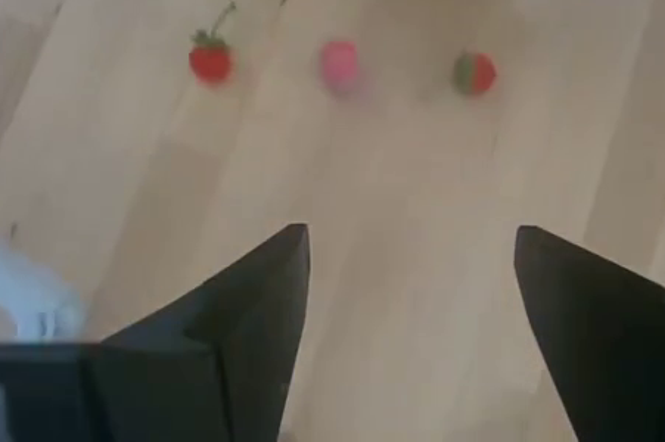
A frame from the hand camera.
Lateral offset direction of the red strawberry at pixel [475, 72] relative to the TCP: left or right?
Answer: right
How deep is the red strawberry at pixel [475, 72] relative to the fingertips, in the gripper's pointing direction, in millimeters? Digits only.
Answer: 224
